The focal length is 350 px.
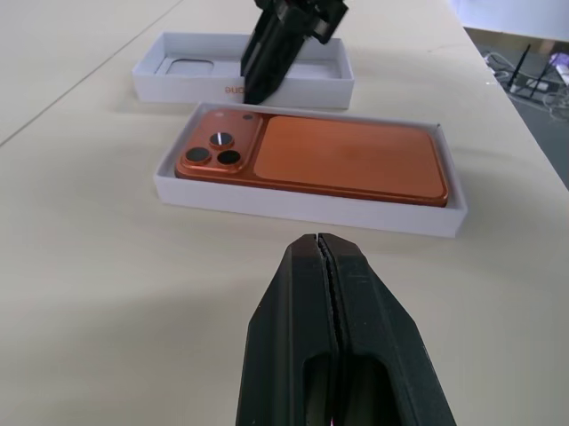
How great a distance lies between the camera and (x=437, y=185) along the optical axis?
0.639ft

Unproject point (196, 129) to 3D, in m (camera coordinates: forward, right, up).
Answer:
(0.221, -0.056, 0.054)

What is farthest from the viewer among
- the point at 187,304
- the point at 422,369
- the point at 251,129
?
the point at 251,129

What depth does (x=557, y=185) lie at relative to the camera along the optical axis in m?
0.23

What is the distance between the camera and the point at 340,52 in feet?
1.04

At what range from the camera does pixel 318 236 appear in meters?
0.09

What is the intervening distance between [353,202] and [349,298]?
0.403 feet

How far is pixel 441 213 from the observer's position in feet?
0.60

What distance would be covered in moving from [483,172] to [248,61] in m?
0.18

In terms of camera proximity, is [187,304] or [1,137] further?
[1,137]

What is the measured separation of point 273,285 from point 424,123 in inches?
8.18

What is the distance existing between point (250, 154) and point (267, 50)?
86 millimetres

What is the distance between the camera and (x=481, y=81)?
336 millimetres

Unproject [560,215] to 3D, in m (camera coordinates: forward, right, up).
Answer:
(0.205, 0.163, 0.000)

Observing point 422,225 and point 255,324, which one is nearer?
point 255,324

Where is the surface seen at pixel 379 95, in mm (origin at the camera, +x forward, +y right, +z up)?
(288, 78, 99)

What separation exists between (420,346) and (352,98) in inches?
9.81

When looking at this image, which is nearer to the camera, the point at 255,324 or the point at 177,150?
the point at 255,324

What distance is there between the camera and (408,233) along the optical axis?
0.20 meters

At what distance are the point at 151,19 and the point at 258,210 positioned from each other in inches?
14.19

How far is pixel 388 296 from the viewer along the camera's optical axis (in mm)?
70

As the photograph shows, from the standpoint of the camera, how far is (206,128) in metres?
0.22

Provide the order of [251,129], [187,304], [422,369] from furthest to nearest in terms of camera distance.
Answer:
1. [251,129]
2. [187,304]
3. [422,369]
